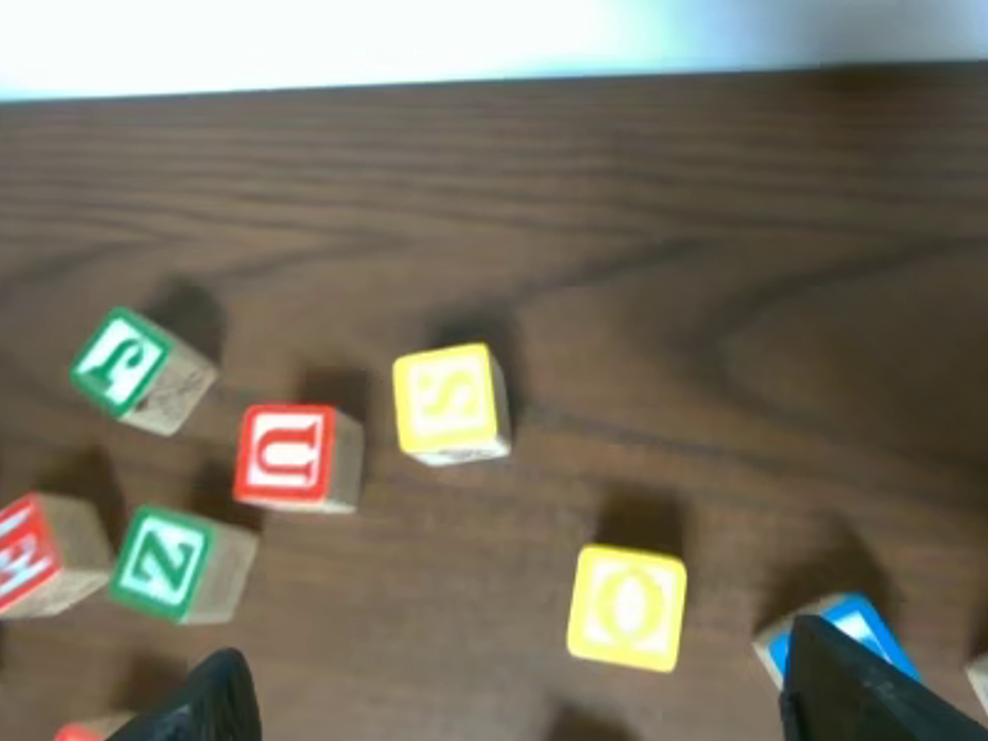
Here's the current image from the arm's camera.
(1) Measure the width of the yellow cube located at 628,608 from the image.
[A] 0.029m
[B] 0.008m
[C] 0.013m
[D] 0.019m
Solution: [A]
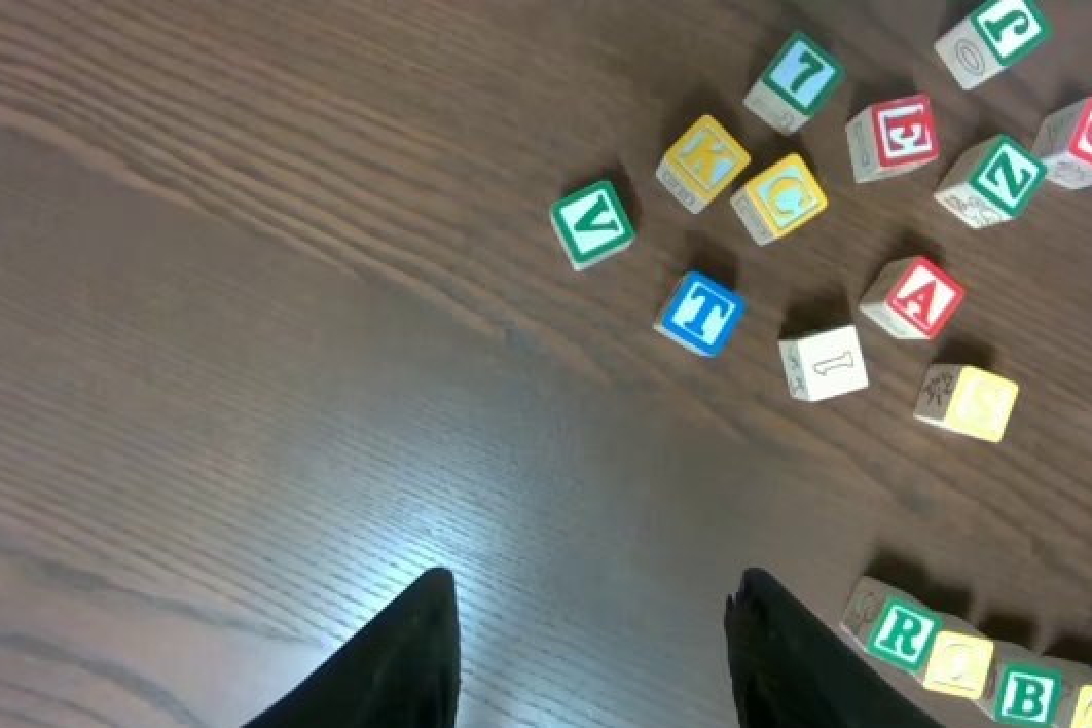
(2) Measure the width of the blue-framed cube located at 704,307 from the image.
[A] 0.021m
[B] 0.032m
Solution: [B]
